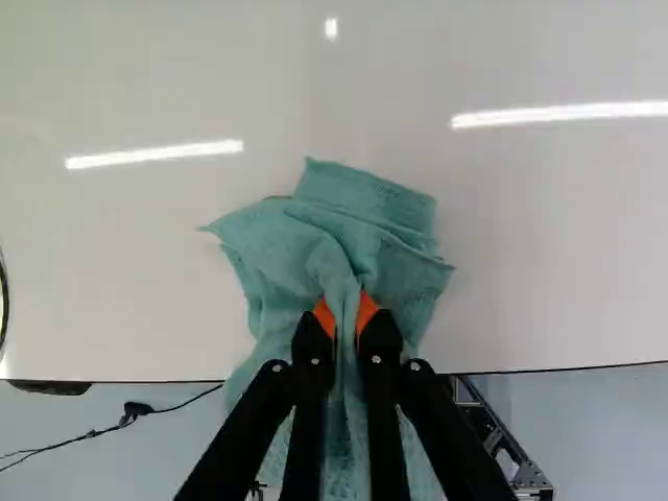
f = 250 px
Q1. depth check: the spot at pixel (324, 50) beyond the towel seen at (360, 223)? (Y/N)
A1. Y

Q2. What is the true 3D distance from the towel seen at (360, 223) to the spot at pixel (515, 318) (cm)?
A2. Somewhere around 14.4 cm.

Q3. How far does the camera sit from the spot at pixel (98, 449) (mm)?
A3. Maybe 1175 mm.

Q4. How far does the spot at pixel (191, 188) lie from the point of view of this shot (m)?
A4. That's 0.222 m.

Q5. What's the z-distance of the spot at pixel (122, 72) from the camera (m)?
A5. Close to 0.225 m.

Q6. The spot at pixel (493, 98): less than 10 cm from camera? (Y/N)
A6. N

